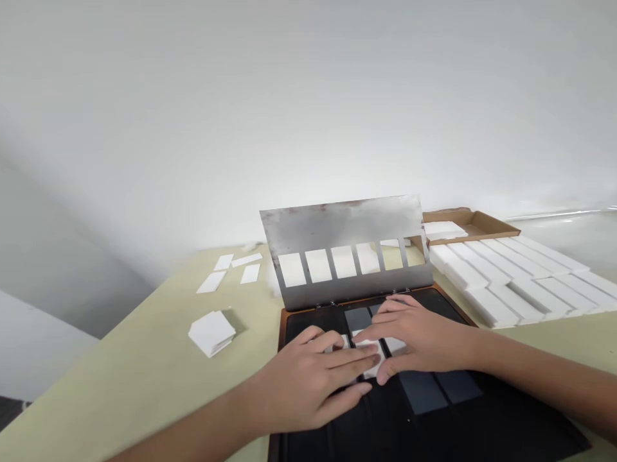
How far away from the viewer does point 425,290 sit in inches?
14.45

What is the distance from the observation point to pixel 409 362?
22.7 cm

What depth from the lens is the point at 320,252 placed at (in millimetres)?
366

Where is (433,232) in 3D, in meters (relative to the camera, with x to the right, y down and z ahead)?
(0.366, 0.004, 0.541)

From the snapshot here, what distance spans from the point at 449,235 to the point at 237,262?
60.4 cm

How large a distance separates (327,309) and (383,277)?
12.8cm

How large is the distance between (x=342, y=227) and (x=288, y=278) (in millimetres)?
151

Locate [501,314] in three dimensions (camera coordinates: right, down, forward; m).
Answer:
(0.308, 0.181, 0.272)

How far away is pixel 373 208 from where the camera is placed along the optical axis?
0.35 metres

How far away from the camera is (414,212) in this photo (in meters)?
0.35

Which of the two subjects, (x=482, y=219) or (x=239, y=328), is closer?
(x=239, y=328)

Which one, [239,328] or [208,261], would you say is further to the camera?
[208,261]

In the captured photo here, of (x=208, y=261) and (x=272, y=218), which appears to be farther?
(x=208, y=261)

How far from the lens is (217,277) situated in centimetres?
55.2

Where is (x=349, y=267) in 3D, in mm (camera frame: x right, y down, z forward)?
(76, 90, 367)

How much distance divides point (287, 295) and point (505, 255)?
1.514 ft

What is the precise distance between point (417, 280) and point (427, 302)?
0.06 metres

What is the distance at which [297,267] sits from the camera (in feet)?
1.21

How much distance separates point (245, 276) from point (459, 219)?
65.1cm

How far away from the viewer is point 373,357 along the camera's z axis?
0.27 m

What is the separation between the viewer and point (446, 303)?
12.85 inches
